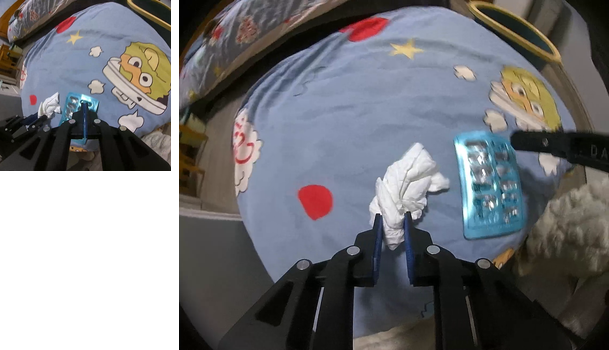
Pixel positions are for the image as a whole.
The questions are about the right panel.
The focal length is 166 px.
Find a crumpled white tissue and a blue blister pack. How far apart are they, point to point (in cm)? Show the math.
Crumpled white tissue: at (407, 183), depth ≈ 12.9 cm
Blue blister pack: at (491, 186), depth ≈ 12.8 cm
Gap across the image ≈ 7.5 cm
Depth gap = 12.9 - 12.8 = 0.1 cm
Distance = sqrt(gap across the image^2 + depth gap^2) = sqrt(7.5^2 + 0.1^2) = 7.5 cm
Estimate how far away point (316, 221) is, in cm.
13.8
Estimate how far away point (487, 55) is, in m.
0.173
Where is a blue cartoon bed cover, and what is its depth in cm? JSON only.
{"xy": [351, 113], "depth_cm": 16.5}
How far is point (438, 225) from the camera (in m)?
0.132
